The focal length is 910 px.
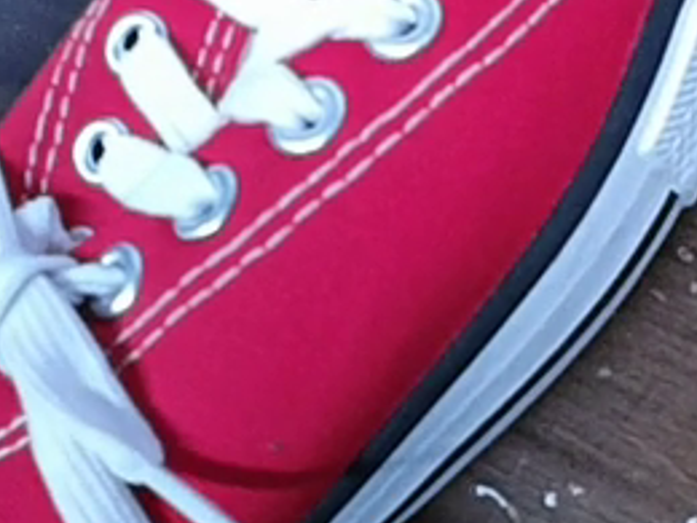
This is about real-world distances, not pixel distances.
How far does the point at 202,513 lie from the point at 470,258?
0.041 m

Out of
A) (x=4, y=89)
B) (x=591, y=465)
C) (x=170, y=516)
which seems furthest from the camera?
(x=4, y=89)

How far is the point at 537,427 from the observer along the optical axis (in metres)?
0.126

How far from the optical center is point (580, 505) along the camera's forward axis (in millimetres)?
120

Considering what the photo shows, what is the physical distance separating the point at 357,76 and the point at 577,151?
0.087ft

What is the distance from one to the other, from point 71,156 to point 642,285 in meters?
0.082

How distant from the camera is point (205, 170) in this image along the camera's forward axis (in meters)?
0.106

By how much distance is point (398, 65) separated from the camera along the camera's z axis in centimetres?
10.1

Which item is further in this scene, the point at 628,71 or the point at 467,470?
the point at 467,470

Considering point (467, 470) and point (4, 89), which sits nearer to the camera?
point (467, 470)

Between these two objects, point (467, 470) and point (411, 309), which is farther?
point (467, 470)

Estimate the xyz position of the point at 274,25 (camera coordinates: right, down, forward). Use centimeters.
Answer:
(-0.9, -3.1, 11.5)

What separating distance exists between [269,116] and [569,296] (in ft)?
0.138

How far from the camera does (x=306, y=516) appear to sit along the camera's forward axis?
10.3 cm

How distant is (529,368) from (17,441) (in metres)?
0.064

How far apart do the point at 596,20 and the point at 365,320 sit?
0.044 m

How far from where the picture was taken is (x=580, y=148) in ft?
0.336

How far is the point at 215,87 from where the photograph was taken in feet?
0.393

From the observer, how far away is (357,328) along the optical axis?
0.320ft

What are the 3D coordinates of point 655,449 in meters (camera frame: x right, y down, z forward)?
(0.042, 0.025, 0.118)

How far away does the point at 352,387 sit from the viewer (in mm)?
99

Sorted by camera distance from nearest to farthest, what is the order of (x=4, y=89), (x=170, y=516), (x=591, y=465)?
(x=170, y=516), (x=591, y=465), (x=4, y=89)

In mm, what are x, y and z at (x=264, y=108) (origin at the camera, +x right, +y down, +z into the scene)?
(-10, -18, 105)
